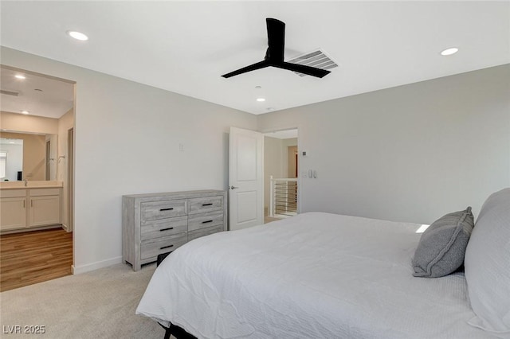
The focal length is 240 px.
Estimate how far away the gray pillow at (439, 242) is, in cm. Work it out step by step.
Opposite edges: (471, 207), (413, 276)
True size ≈ 42.8 cm
Size in pixels = √((471 − 413)² + (276 − 207)²) = 90 px
Distance = focal length × true size ÷ size in pixels = 240 × 42.8 ÷ 90 = 114.1 cm
